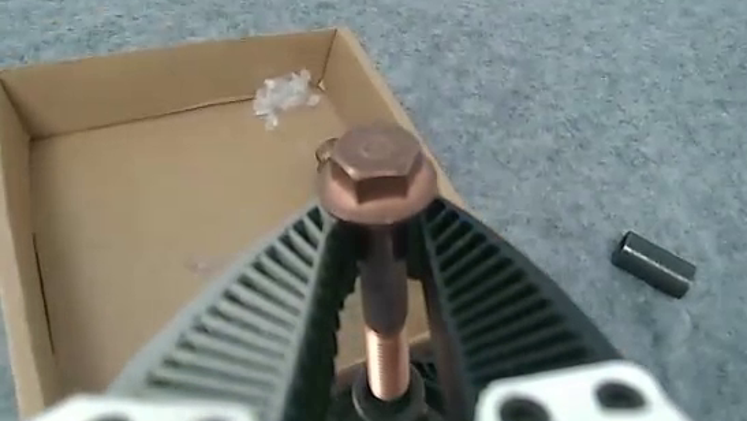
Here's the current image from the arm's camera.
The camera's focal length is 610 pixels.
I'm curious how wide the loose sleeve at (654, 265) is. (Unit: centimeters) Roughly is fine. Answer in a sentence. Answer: The loose sleeve at (654, 265) measures 2 cm across.
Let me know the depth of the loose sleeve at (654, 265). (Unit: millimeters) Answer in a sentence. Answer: The camera sees the loose sleeve at (654, 265) at a depth of 287 mm.
